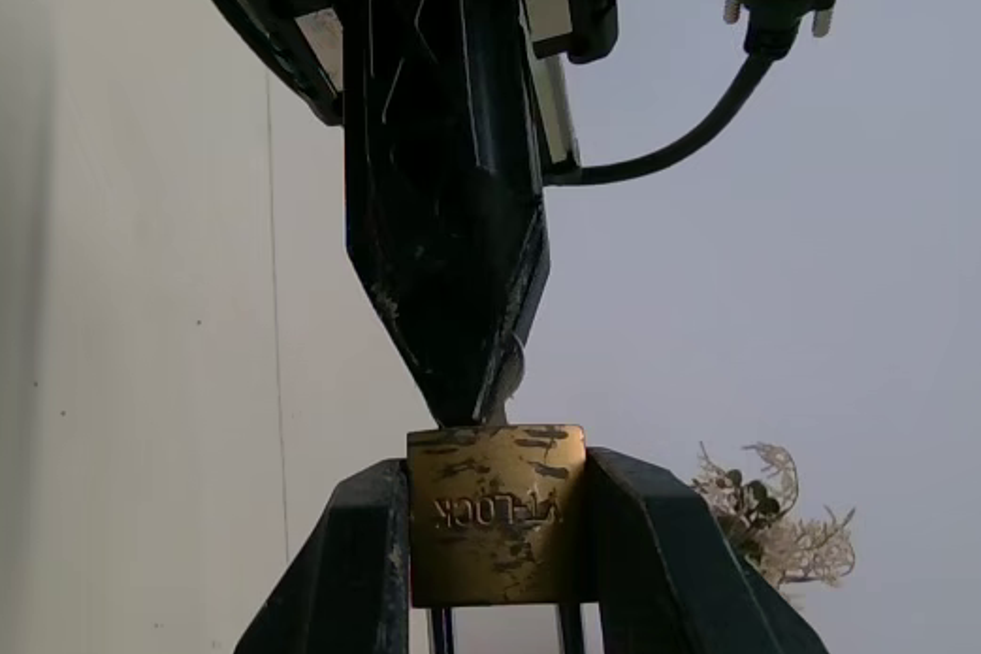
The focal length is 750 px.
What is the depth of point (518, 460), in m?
0.095
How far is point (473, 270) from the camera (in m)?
0.100
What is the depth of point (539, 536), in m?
0.093
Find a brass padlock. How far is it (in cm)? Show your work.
Position in the image: (494, 515)
Edge pixels: (496, 427), (501, 604)
Apparent span = √((501 − 496)² + (604 − 427)²) = 177 px
Real span ≈ 2.2 cm
Depth = focal length × real span / apparent span = 750 × 2.2 / 177 = 9.3 cm
